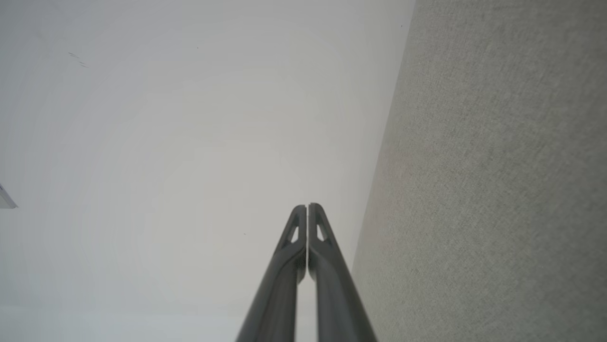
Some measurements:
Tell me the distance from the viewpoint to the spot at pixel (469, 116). 17.8cm.
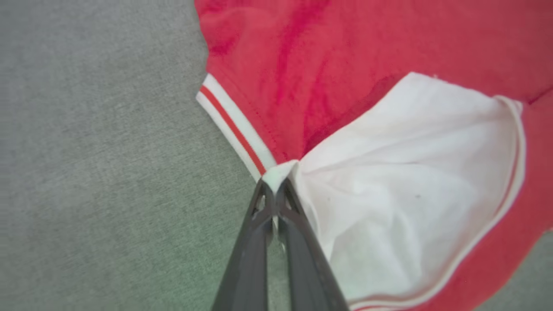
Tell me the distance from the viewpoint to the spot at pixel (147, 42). 13.4cm.
